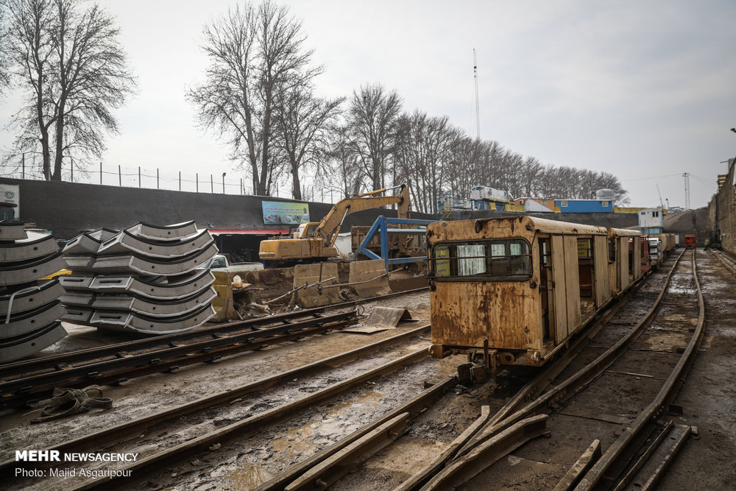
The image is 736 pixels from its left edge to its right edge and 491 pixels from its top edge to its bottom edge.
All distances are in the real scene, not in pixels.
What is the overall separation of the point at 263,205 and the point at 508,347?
28065 millimetres

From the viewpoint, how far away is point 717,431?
471cm

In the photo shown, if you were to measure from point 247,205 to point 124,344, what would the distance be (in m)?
23.1

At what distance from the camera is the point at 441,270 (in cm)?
627

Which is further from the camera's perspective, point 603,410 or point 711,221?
point 711,221

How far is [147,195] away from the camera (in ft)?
83.4

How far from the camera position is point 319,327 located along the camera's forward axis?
35.0ft

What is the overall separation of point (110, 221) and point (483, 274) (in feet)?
78.6

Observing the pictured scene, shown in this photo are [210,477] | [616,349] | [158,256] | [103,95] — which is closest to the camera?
[210,477]

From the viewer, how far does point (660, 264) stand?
85.7 feet

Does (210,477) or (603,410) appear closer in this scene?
(210,477)

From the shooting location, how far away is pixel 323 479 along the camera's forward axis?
387 cm

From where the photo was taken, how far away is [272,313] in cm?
1303

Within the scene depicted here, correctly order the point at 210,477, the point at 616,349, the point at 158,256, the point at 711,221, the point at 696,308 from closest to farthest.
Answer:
the point at 210,477 → the point at 616,349 → the point at 158,256 → the point at 696,308 → the point at 711,221

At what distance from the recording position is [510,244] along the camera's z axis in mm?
5676

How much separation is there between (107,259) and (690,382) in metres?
11.7

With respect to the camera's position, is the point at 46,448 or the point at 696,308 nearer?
the point at 46,448

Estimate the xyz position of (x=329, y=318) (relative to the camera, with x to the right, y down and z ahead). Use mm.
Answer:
(-1046, 1973, 11250)

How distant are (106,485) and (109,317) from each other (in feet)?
22.4

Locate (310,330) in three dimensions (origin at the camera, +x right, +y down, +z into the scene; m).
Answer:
(-1.43, 2.14, 10.42)

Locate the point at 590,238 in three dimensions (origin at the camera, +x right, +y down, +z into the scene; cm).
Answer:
(461, -14, 860)

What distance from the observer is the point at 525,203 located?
5941 centimetres

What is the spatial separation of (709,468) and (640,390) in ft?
7.01
